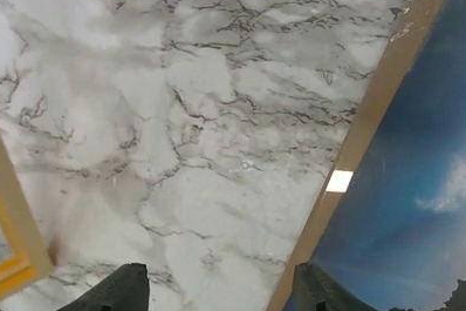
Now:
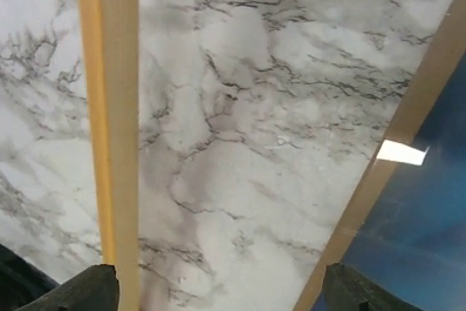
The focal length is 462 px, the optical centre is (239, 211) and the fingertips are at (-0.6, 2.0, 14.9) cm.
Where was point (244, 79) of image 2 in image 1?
[210, 111]
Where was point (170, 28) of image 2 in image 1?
[137, 67]
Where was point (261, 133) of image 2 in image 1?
[227, 158]
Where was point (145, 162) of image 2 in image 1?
[113, 191]
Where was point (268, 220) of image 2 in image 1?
[235, 237]
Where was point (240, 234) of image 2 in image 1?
[209, 252]
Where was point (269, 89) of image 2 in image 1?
[233, 119]
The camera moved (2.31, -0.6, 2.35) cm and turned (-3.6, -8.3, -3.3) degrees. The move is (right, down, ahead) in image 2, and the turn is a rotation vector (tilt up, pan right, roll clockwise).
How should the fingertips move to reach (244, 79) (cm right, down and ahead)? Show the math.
Same point in image 1: (210, 111)
Lens distortion: small
With the camera's turn undone = (210, 111) rotated by (3.6, 8.3, 3.3) degrees = (284, 80)
Shift in x = 284 - 244 = 40 px
Pixels from centre = 284 - 239 = 45 px
Depth = (focal length * move right - pixels from centre * move ahead) / shift = (462 * 2.31 - 45 * 2.35) / 40 = (1067.22 - 105.75) / 40 = 961.47 / 40 = 24.0 cm
Right of the camera = (x - centre x) * depth / focal length = (244 - 239) * 24.0 / 462 = 0.3 cm
Down from the camera = (y - centre y) * depth / focal length = (79 - 211) * 24.0 / 462 = -6.9 cm
Offset = (right, down, depth) - fingertips = (0.3, -6.9, 24.0) - (-0.6, 2.0, 14.9) = (0.9, -8.9, 9.1) cm
Between the fingers? no
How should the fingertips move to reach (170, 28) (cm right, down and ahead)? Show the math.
Same point in image 1: (137, 67)
Lens distortion: small
With the camera's turn undone = (137, 67) rotated by (3.6, 8.3, 3.3) degrees = (213, 34)
Shift in x = 213 - 170 = 43 px
Pixels from centre = 213 - 239 = -26 px
Depth = (focal length * move right - pixels from centre * move ahead) / shift = (462 * 2.31 - (-26) * 2.35) / 43 = (1067.22 - (-61.1)) / 43 = 1128.32 / 43 = 26.2 cm
Right of the camera = (x - centre x) * depth / focal length = (170 - 239) * 26.2 / 462 = -3.9 cm
Down from the camera = (y - centre y) * depth / focal length = (28 - 211) * 26.2 / 462 = -10.4 cm
Offset = (right, down, depth) - fingertips = (-3.9, -10.4, 26.2) - (-0.6, 2.0, 14.9) = (-3.3, -12.4, 11.3) cm
Between the fingers? no
